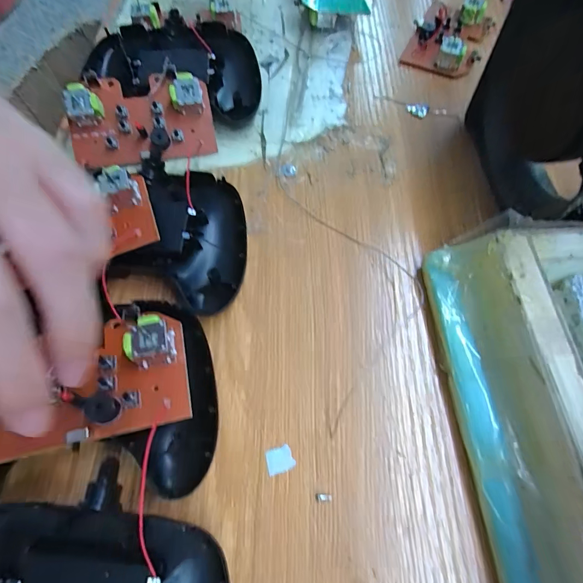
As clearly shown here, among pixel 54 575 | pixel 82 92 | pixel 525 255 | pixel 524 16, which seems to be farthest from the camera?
pixel 82 92

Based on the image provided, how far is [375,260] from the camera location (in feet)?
0.701

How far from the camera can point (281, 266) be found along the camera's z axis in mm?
217

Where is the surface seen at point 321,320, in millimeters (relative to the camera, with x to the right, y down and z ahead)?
(17, 17, 200)

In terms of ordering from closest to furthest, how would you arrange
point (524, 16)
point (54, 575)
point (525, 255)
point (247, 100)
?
point (54, 575) → point (525, 255) → point (524, 16) → point (247, 100)

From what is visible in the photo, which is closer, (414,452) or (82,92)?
(414,452)

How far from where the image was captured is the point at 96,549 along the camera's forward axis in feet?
0.454

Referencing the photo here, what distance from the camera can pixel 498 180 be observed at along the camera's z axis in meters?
0.259

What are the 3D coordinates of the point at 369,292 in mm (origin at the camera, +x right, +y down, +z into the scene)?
(45, 1, 205)

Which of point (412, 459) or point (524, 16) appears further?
point (524, 16)

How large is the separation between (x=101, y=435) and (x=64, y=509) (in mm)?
31

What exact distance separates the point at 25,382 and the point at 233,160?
19.7cm

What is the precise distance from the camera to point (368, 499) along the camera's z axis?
15.8 centimetres

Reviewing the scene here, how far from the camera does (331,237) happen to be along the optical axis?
225 millimetres

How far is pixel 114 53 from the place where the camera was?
0.906 feet

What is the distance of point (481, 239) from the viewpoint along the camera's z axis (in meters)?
0.184

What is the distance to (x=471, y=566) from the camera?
0.147 meters

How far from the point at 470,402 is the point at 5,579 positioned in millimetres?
208

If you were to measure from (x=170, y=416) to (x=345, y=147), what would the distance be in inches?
8.24

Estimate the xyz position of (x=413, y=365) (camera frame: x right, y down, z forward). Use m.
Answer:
(0.065, 0.040, 0.188)

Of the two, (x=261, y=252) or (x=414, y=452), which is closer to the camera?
(x=414, y=452)

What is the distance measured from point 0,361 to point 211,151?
202mm

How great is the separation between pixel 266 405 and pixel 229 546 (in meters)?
0.062
